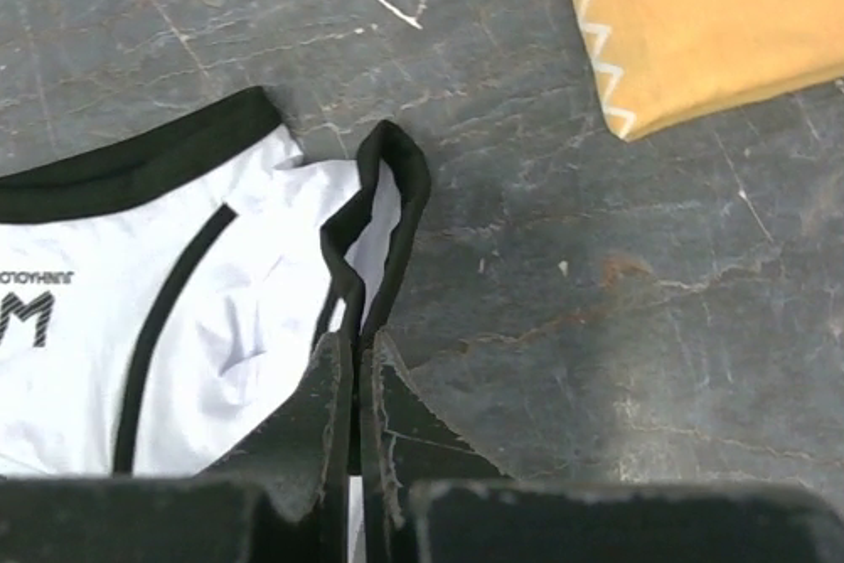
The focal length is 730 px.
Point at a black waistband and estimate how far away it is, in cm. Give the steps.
Location: (115, 177)
Endpoints: (109, 147), (129, 208)
Span in the image = √((129 - 109)² + (208 - 147)²) = 64 px
True span ≈ 3.3 cm
Distance from the camera = focal length × true span / span in the image = 730 × 3.3 / 64 = 37.6 cm
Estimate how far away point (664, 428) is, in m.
0.281
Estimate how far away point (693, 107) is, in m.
0.268
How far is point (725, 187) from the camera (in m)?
0.281
